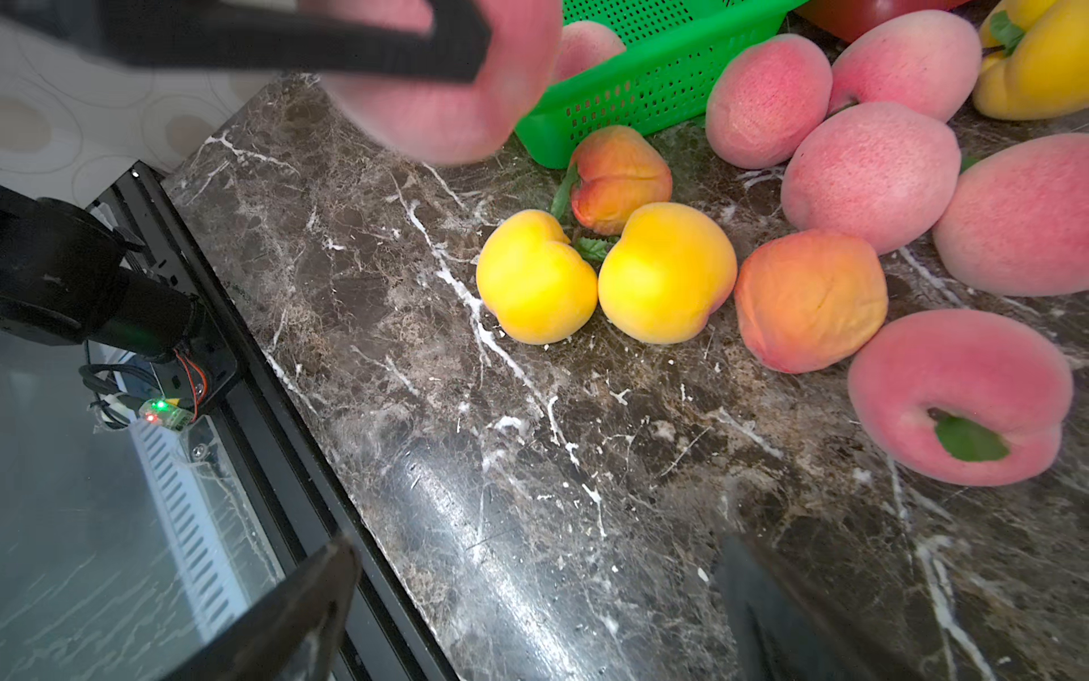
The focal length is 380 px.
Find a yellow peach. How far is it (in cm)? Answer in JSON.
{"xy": [811, 301], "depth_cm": 19.4}
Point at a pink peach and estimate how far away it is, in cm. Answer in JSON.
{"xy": [966, 362], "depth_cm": 16.6}
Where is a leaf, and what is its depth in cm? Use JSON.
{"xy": [973, 443], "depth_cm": 15.6}
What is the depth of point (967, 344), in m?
0.168
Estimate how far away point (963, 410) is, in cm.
16.5
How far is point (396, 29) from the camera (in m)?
0.094
